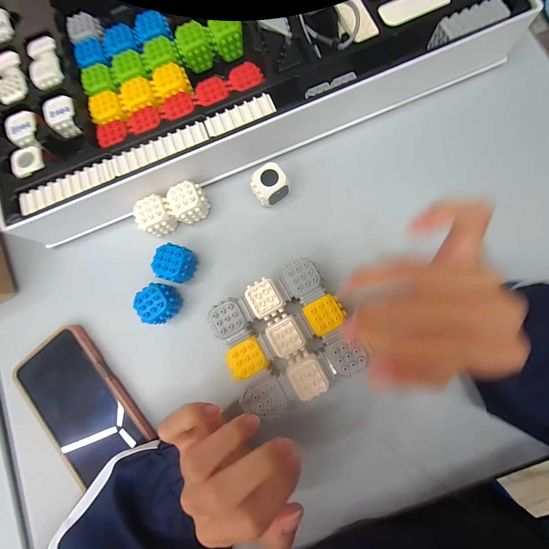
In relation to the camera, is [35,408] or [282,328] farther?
[35,408]

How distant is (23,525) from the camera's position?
0.849ft

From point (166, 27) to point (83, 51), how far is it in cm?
9.6

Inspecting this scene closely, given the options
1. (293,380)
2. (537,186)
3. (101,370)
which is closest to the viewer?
(293,380)

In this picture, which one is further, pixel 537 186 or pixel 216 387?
pixel 537 186

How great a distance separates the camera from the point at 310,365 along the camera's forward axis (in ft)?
0.72

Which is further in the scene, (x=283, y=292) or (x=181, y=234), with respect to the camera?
(x=181, y=234)

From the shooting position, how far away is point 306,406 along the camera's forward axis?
0.836 feet

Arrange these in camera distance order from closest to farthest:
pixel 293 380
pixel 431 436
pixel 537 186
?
pixel 293 380 → pixel 431 436 → pixel 537 186

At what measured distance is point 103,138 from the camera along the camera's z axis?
264 millimetres

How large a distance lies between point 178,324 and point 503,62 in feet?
1.48

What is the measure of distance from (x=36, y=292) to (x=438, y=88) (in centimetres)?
50.8

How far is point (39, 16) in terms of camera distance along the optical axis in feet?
0.93

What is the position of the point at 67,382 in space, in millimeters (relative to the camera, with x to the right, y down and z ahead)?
(-214, 112, 265)

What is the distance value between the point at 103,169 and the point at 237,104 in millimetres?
145

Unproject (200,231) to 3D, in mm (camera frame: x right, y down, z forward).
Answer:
(-84, -49, 290)

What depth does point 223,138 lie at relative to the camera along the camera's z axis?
0.25 m

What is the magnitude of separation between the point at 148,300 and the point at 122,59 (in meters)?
0.26

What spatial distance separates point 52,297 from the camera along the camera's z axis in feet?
0.97

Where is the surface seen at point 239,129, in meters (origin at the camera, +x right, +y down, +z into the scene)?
(-0.034, -0.140, 0.248)

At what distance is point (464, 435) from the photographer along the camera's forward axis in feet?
0.78

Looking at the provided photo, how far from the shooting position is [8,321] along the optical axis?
0.29 m

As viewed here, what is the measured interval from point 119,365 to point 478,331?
317 millimetres
